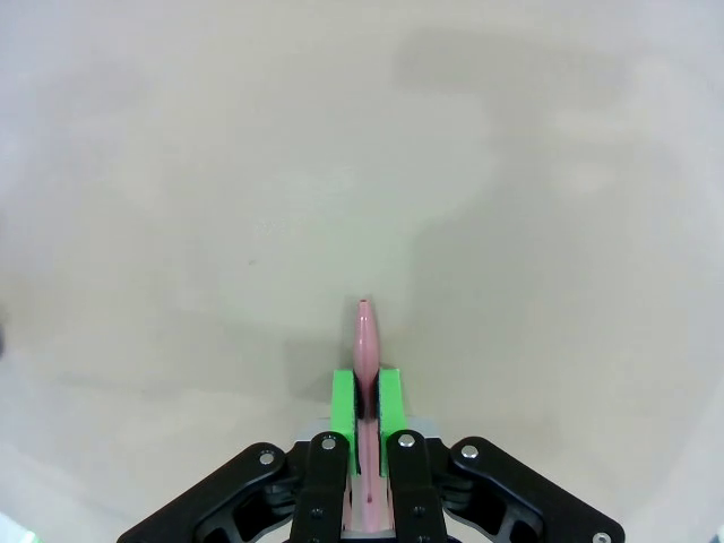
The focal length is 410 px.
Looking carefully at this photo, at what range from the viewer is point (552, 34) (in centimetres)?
11.0

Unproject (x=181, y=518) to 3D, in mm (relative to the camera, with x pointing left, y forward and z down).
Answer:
(43, 80, 56)

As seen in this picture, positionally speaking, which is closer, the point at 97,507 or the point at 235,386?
the point at 235,386

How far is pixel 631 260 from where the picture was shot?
0.134 meters

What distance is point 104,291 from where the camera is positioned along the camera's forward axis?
0.165 m

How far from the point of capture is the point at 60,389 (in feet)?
0.646

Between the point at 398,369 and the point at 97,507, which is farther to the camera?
the point at 97,507

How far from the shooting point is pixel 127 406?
191 millimetres

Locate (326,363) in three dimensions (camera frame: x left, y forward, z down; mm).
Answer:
(14, 164, 33)

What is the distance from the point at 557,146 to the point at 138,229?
16.3cm

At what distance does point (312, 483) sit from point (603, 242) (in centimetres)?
12.6

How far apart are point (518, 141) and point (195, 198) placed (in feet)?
0.388

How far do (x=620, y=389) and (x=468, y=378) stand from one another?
7.3cm

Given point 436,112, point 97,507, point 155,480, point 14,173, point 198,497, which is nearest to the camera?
point 198,497

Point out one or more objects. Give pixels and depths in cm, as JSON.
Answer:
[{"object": "reddish-pink pen", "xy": [365, 335], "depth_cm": 15.1}]

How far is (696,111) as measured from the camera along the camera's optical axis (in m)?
0.109

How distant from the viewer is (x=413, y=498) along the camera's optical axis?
0.085 metres

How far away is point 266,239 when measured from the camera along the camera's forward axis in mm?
148
